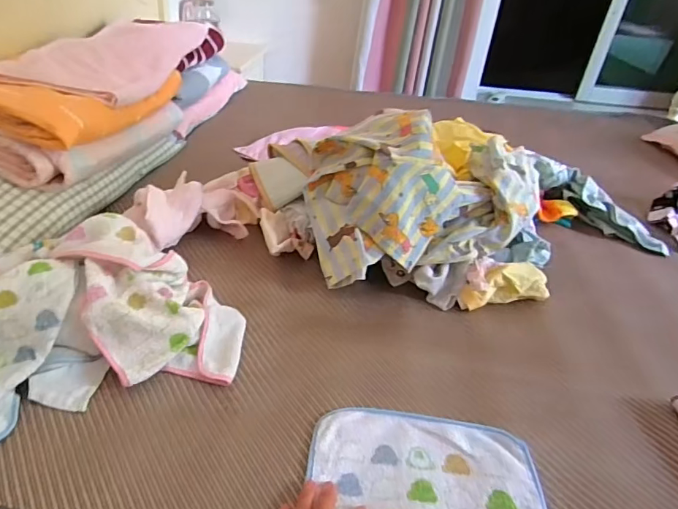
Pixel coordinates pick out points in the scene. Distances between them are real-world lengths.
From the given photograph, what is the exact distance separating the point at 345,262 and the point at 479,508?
1.233 feet

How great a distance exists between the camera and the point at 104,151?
844 millimetres

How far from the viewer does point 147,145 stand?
100.8 cm

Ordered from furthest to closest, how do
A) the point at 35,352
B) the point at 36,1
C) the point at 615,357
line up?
the point at 36,1 > the point at 615,357 > the point at 35,352

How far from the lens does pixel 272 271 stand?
2.720 feet

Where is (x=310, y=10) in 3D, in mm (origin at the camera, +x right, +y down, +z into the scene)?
(-137, -1138, 2109)

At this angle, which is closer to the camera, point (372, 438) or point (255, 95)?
point (372, 438)

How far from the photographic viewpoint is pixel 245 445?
1.798 feet

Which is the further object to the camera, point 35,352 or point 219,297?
point 219,297

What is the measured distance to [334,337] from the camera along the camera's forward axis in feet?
2.32

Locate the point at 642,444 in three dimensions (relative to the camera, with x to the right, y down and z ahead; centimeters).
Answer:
(38.1, 24.0, 63.5)

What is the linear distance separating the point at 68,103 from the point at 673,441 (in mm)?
1013

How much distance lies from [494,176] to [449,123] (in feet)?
0.93

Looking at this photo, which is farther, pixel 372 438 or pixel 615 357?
pixel 615 357

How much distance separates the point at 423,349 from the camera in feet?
2.32

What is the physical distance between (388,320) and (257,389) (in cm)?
24.0

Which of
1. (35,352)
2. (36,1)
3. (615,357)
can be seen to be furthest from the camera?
(36,1)

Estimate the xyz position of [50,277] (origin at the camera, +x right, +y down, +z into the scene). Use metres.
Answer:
(-0.390, 0.031, 0.581)

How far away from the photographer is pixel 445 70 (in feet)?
6.89

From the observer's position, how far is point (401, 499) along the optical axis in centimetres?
51.5

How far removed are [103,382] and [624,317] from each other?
809mm

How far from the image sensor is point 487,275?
2.608 feet

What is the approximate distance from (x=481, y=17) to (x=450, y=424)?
6.222 feet
